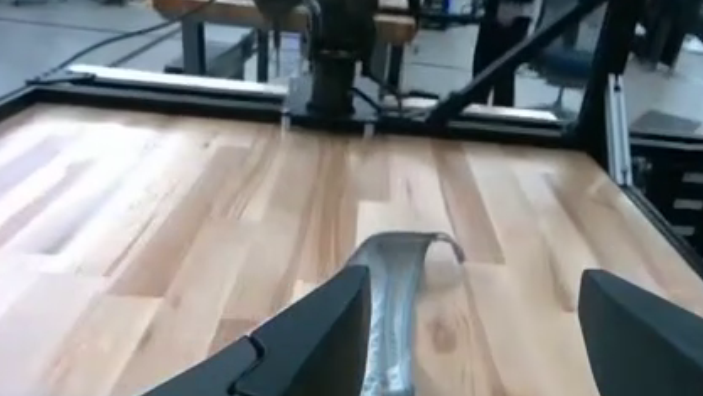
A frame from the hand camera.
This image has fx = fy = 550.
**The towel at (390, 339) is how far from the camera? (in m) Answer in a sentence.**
Looking through the camera, the towel at (390, 339) is about 0.372 m away.

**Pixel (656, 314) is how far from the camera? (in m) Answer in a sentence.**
Looking through the camera, pixel (656, 314) is about 0.076 m away.

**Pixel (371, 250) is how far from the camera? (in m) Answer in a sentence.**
Looking through the camera, pixel (371, 250) is about 0.459 m away.

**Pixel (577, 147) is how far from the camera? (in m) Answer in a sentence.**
Looking through the camera, pixel (577, 147) is about 0.760 m away.

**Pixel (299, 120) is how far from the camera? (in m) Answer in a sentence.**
Looking through the camera, pixel (299, 120) is about 0.750 m away.

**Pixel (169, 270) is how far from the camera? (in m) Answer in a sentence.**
Looking through the camera, pixel (169, 270) is about 0.454 m away.

